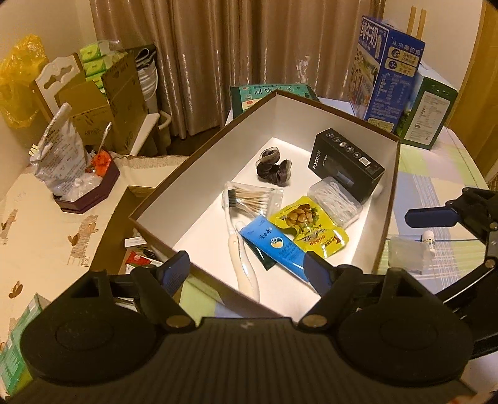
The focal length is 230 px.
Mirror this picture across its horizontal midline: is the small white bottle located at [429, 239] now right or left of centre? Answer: right
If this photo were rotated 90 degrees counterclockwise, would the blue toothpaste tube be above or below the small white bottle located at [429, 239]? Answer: below
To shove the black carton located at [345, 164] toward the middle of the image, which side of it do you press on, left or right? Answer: right
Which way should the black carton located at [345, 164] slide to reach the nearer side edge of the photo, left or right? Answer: right
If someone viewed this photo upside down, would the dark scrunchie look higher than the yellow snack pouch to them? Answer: no
